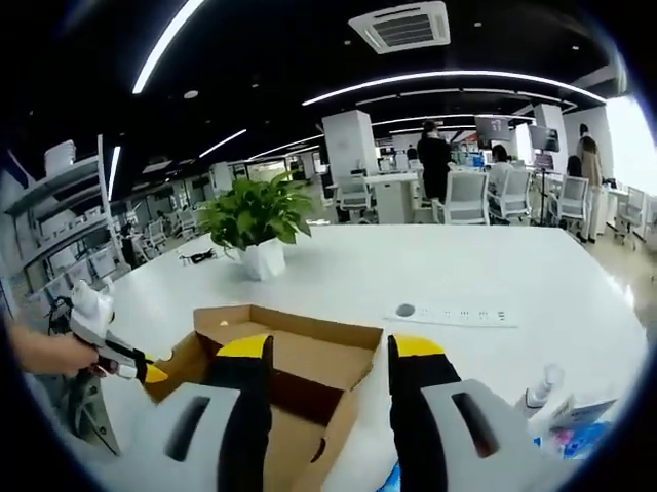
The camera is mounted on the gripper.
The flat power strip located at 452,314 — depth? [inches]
14.5 inches
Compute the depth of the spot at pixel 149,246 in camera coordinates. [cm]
394.1 centimeters
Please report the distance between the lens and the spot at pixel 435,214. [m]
2.140 meters
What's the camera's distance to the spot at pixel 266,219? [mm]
601 millimeters
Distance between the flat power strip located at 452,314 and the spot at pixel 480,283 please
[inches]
5.6 inches
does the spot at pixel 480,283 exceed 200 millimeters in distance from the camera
Yes
